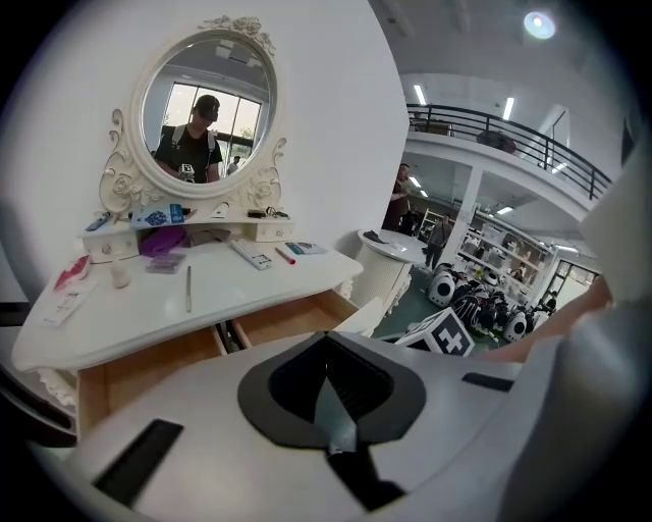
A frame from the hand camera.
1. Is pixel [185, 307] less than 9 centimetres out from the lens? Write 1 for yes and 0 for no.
0
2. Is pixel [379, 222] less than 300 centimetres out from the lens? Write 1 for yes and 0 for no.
1
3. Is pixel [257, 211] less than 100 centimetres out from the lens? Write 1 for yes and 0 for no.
1
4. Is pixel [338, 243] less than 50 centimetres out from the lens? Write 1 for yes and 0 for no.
0
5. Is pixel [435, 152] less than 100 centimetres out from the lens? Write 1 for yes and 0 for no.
0
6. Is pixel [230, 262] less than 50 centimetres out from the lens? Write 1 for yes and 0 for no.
1
